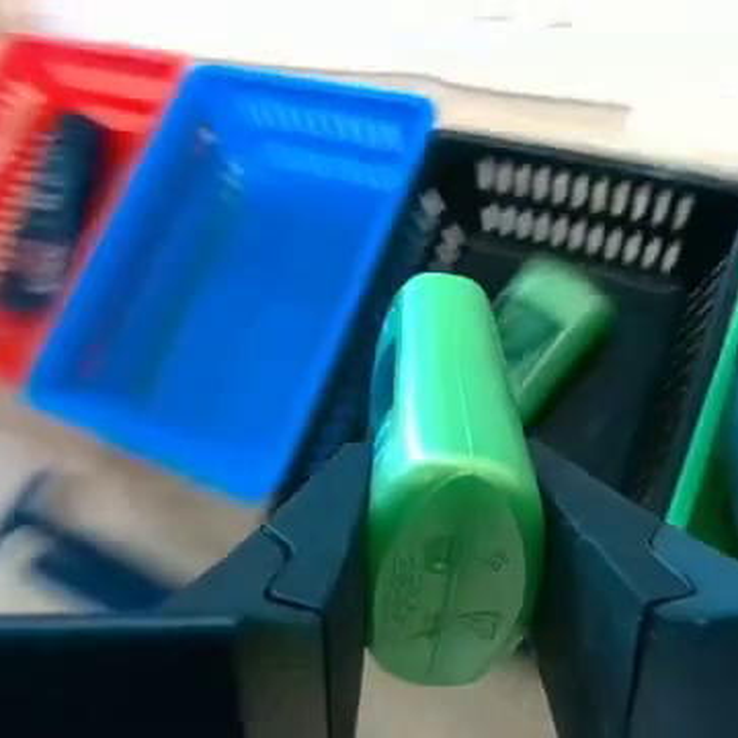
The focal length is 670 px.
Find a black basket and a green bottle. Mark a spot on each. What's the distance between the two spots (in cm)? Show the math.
Black basket: pixel (511, 201), depth ≈ 25.8 cm
Green bottle: pixel (458, 531), depth ≈ 8.2 cm
Difference in the image plane ≈ 9.3 cm
Depth difference = 25.8 − 8.2 = 17.6 cm
Straight-line distance = √(difference in the image plane² + depth difference²) = √(9.3² + 17.6²) = 19.9 cm
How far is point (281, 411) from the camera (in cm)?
28.1
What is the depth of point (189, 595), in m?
0.061
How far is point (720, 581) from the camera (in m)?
0.066
